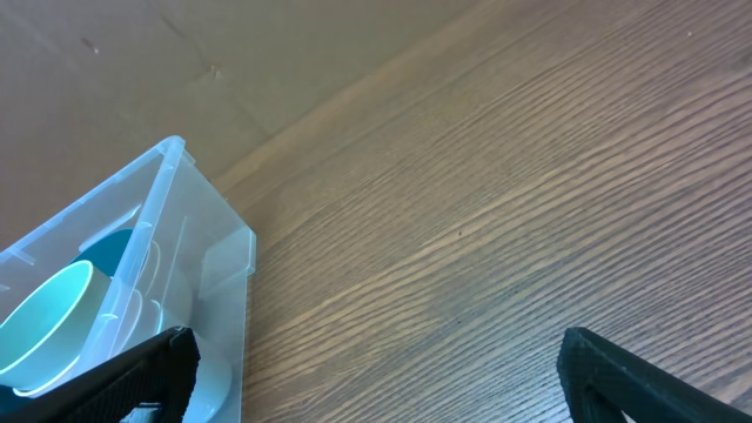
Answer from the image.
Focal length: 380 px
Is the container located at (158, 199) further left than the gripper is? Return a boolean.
true

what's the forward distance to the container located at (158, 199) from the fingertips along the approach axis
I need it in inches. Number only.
7.4

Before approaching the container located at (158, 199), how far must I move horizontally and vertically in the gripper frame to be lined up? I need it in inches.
left 6.4, down 1.5

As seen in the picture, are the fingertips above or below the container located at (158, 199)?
below

